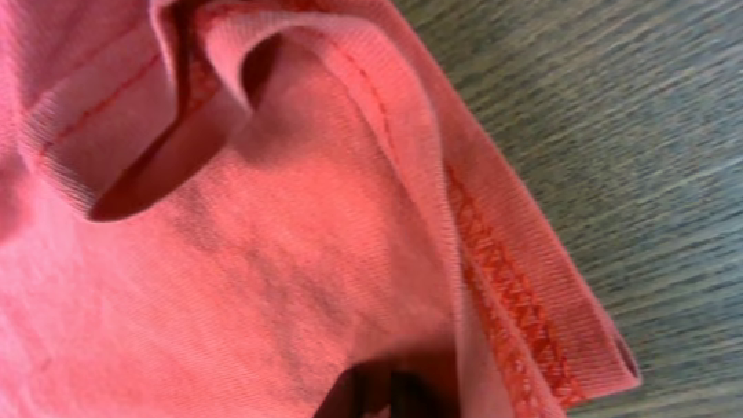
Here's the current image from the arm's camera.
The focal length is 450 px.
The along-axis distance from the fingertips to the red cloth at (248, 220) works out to 16 millimetres.
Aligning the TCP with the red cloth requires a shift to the left.
